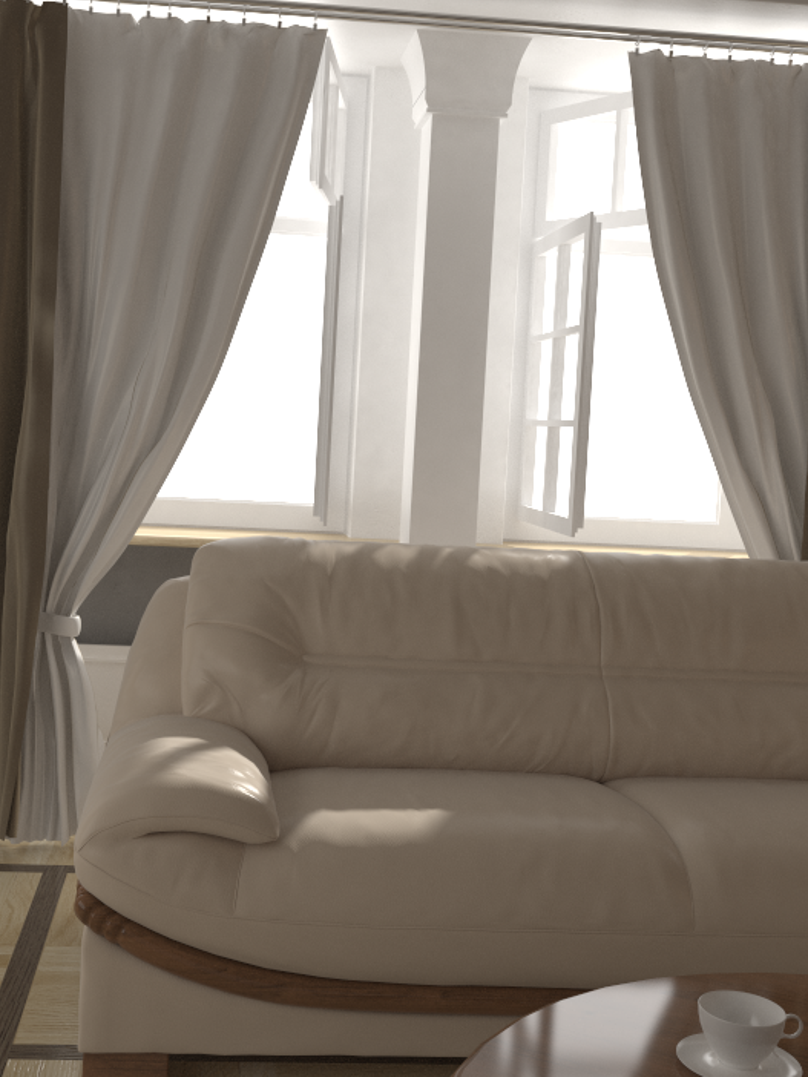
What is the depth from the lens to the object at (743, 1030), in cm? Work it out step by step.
Edges: (701, 1028), (802, 1028)
True span across the line of sight ~ 12.6 cm
Span in the image = 802 - 701 = 101 px
Focal length ~ 1360 px
Distance from the camera = focal length * true span / span in the image = 1360 * 12.6 / 101 = 169.7 cm
